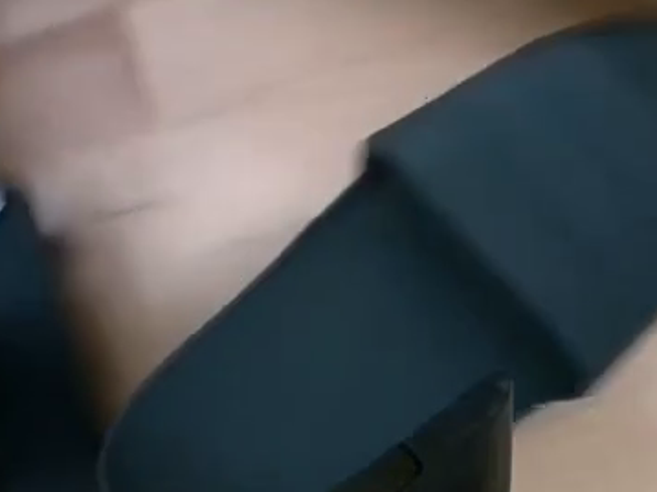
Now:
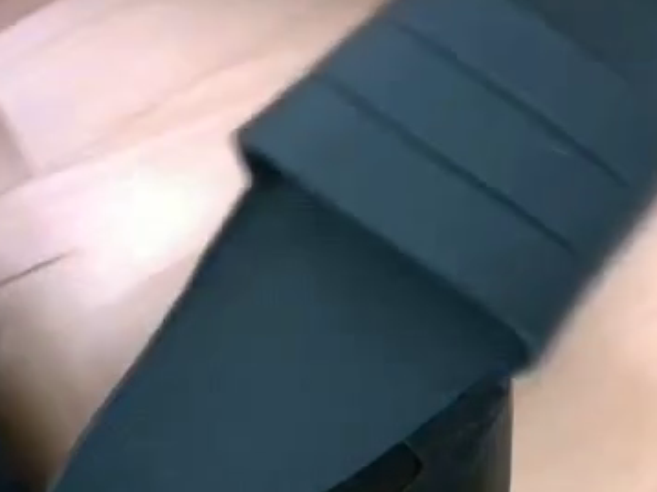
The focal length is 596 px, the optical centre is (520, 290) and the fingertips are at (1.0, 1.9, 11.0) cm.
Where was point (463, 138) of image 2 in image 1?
[558, 183]
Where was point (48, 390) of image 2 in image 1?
[122, 328]
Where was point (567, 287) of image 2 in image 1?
[628, 336]
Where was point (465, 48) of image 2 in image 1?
[572, 107]
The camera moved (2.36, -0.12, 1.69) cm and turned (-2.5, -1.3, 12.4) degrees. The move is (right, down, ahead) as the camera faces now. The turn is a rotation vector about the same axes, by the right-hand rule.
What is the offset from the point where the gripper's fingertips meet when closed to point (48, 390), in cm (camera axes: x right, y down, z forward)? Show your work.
Same point in image 1: (122, 328)
Lens distortion: small
Without the rotation = (122, 328) rotated by (2.5, 1.3, -12.4) degrees = (157, 383)
Disparity in x = 157 - 48 = 109 px
Pixels from centre = 157 - 520 = -363 px
Depth = (focal length * move right - pixels from centre * move ahead) / disparity = (596 * 2.36 - (-363) * 1.69) / 109 = (1406.56 - (-613.47)) / 109 = 2020.03 / 109 = 18.5 cm
Right of the camera ~ -14.9 cm
Down from the camera ~ 3.1 cm
From the fingertips = (right, down, depth) - fingertips = (-14.9, 3.1, 18.5) - (1.0, 1.9, 11.0) = (-15.9, 1.2, 7.5) cm
Between the fingers? no
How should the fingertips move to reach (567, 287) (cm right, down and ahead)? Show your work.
Same point in image 1: (628, 336)
Lens distortion: small
Without the rotation = (628, 336) rotated by (2.5, 1.3, -12.4) degrees = (646, 284)
Disparity in x = 646 - 567 = 79 px
Pixels from centre = 646 - 520 = 126 px
Depth = (focal length * move right - pixels from centre * move ahead) / disparity = (596 * 2.36 - 126 * 1.69) / 79 = (1406.56 - 212.94) / 79 = 1193.62 / 79 = 15.1 cm
Right of the camera = (x - centre x) * depth / focal length = (567 - 520) * 15.1 / 596 = 1.2 cm
Down from the camera = (y - centre y) * depth / focal length = (287 - 290) * 15.1 / 596 = -0.1 cm
From the fingertips = (right, down, depth) - fingertips = (1.2, -0.1, 15.1) - (1.0, 1.9, 11.0) = (0.2, -2.0, 4.1) cm
Between the fingers? no
